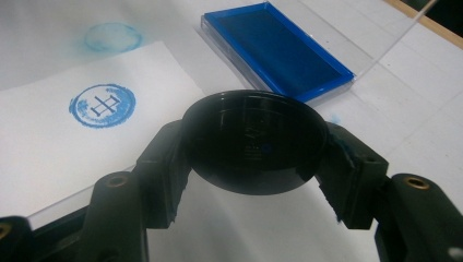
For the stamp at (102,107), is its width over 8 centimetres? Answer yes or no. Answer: no
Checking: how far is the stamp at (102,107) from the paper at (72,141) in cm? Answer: It's about 3.1 centimetres.
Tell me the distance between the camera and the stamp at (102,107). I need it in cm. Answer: Its depth is about 17.1 centimetres.
